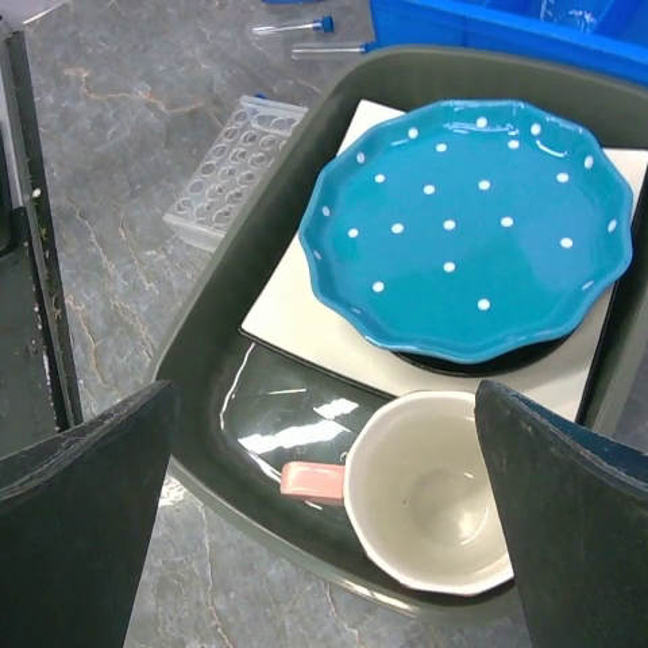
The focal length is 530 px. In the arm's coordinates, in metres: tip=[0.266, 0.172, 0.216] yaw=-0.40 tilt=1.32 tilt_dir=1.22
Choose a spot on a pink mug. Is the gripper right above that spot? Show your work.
Pink mug: pixel (431, 505)
Spot straight below the gripper: (368, 464)
Offset right in the picture ≈ 0.025 m
Offset up in the picture ≈ -0.007 m
Picture right, in the arm's axes = (cos(yaw), sin(yaw)) = (cos(-0.40), sin(-0.40)) = (0.921, -0.389)
Picture up, in the arm's axes = (-sin(yaw), cos(yaw)) = (0.389, 0.921)
Move = offset right * picture right + offset up * picture up = 0.025 * (0.921, -0.389) + (-0.007) * (0.389, 0.921) = (0.020, -0.016) m
Goal = tip + move = (0.266, 0.172) + (0.020, -0.016) = (0.286, 0.156) m
Length of the move = sqrt(0.020^2 + (-0.016)^2) = 0.026 m
Lined up (within 0.02 m)? 0.026 >= 0.02, so no
